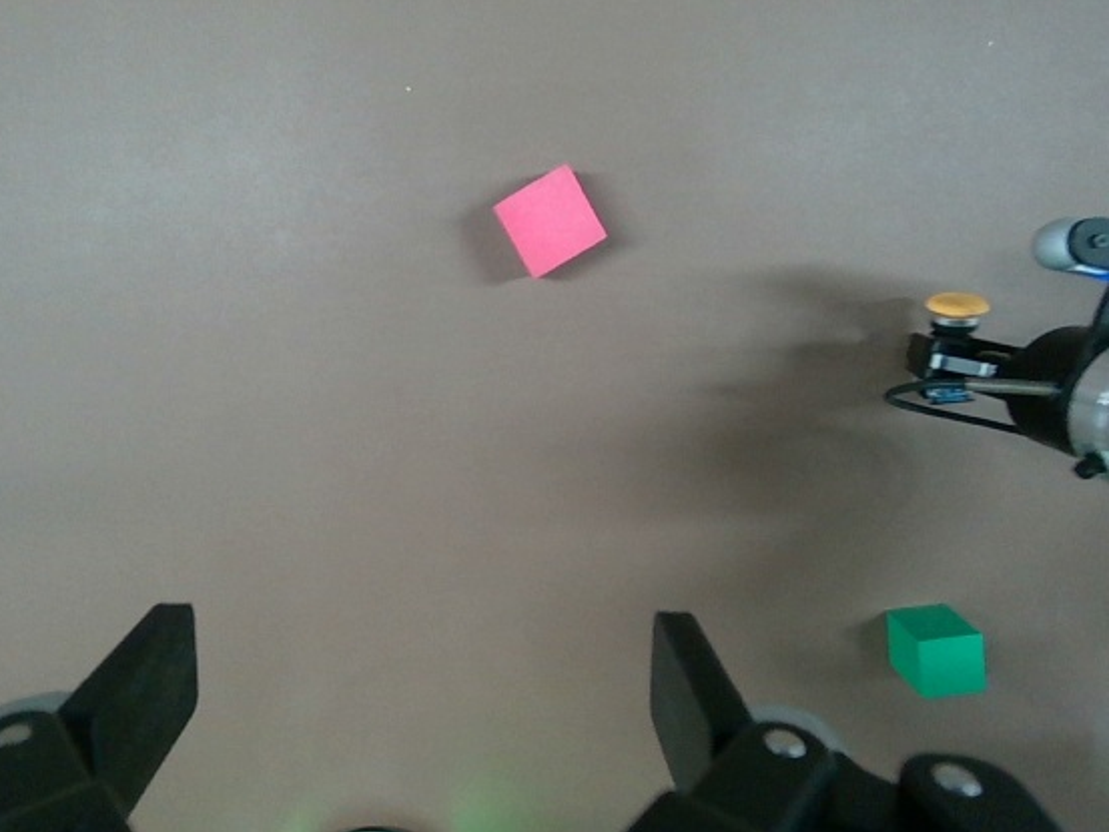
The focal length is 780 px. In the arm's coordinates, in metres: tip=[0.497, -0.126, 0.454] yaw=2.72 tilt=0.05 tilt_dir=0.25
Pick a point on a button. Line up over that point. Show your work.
Button: pixel (959, 305)
Spot straight below the gripper: (482, 371)
Offset right in the image ≈ 0.295 m
Offset up in the image ≈ 0.053 m
Image right, in the arm's axes = (cos(yaw), sin(yaw)) = (cos(2.72), sin(2.72)) = (-0.912, 0.409)
Image up, in the arm's axes = (-sin(yaw), cos(yaw)) = (-0.409, -0.912)
Move = offset right × image right + offset up × image up = 0.295 × (-0.912, 0.409) + 0.053 × (-0.409, -0.912) = (-0.291, 0.072) m
New position = tip + move = (0.497, -0.126) + (-0.291, 0.072) = (0.206, -0.054) m
Distance to move = √((-0.291)² + 0.072²) = 0.300 m
Lined up already (within 0.02 m)? 0.300 ≥ 0.02, so no
